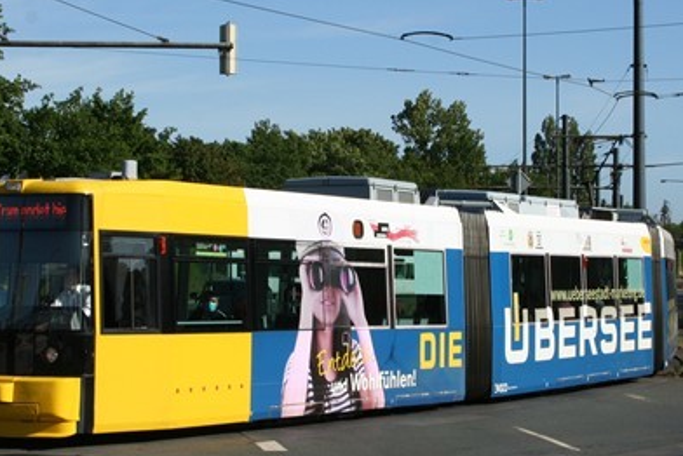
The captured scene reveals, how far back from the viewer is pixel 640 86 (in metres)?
29.9

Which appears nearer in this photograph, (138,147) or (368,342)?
(368,342)

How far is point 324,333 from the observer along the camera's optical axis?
655 inches

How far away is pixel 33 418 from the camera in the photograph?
44.8 ft

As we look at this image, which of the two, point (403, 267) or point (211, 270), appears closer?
point (211, 270)

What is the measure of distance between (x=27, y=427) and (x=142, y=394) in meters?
1.25

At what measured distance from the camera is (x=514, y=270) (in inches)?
796

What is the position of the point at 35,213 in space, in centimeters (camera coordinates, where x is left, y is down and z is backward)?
(326, -16, -1409)

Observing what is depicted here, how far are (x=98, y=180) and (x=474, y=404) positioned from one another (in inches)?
306

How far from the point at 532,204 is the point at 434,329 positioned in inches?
199

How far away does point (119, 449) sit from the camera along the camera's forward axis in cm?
1437

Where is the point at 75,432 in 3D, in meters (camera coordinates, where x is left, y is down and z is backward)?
(2.76, 2.13, -13.74)

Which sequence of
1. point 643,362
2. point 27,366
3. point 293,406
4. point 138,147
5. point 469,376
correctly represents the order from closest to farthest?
point 27,366 < point 293,406 < point 469,376 < point 643,362 < point 138,147

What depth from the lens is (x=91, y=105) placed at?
254ft

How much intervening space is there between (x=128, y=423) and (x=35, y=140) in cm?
5746

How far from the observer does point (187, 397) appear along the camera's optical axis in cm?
1474

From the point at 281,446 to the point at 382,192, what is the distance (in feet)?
18.0

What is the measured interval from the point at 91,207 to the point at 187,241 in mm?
1306

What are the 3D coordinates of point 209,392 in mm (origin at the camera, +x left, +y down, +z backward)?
(1494, 1870, -14999)

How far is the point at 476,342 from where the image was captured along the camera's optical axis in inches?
757

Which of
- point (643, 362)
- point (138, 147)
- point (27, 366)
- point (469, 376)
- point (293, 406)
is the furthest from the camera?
point (138, 147)

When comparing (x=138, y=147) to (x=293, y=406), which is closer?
(x=293, y=406)

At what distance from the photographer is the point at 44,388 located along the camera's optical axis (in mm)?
13611
